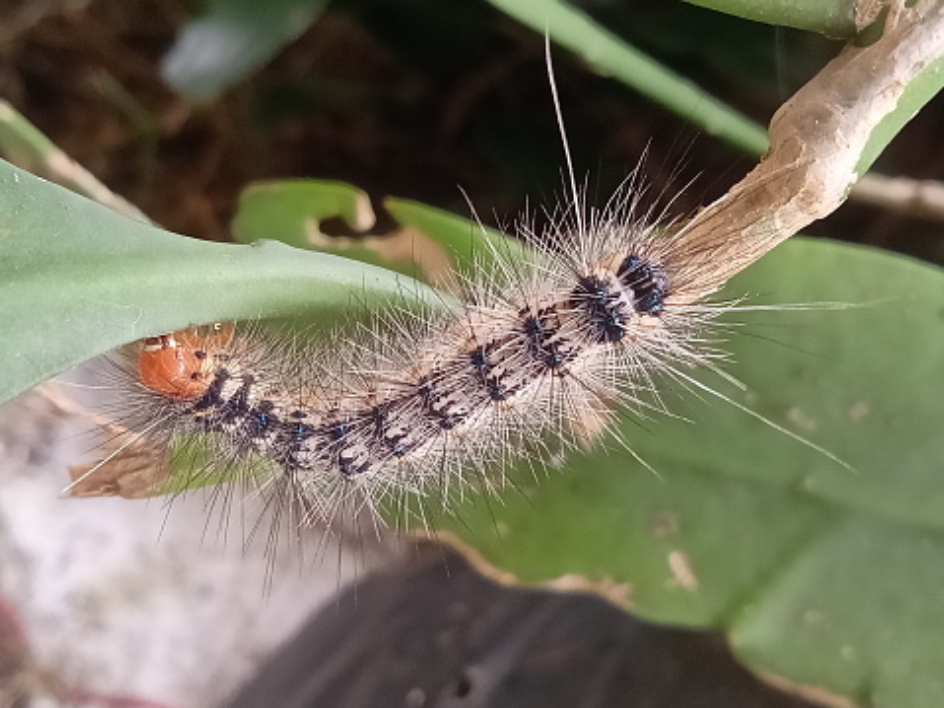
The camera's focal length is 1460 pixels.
What's the physical length of the hairy caterpillar? Report lengths in millimetres. No need to be exact.
Approx. 40 millimeters.
How far back from the lens is the hairy caterpillar? Report lengths in millimetres. No need to be exact.
Approx. 85 millimeters.
